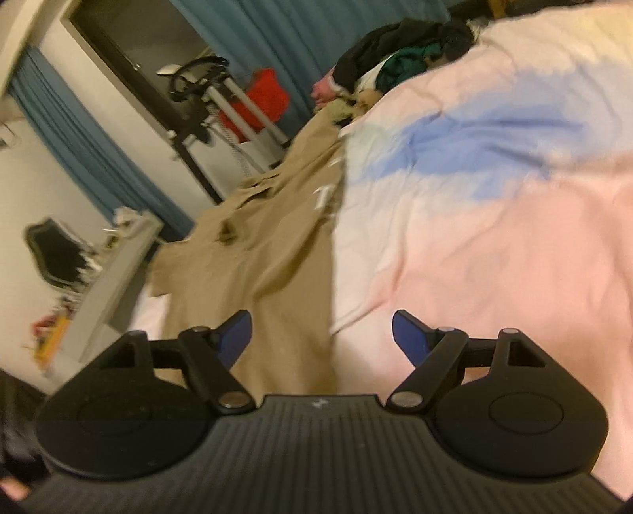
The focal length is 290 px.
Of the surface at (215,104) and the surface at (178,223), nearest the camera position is the surface at (215,104).
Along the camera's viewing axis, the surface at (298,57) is 121.7 cm out.
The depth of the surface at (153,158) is 164.9 cm.
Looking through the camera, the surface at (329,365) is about 20.2 cm away.
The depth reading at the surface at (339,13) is 108.9 cm.
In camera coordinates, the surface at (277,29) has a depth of 113.8 cm.
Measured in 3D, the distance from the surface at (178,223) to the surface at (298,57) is 132.0 cm.
